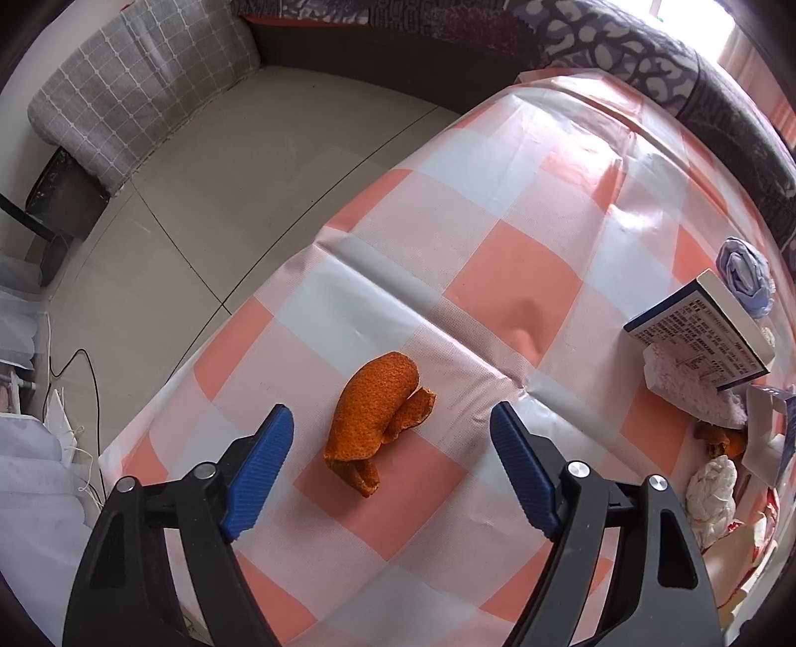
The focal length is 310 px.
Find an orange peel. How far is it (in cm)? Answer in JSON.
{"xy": [381, 416], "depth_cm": 10.7}
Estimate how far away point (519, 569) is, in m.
0.102
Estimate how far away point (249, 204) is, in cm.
49.5
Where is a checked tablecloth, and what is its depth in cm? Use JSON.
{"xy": [513, 268], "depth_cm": 13.9}
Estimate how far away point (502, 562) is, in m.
0.104
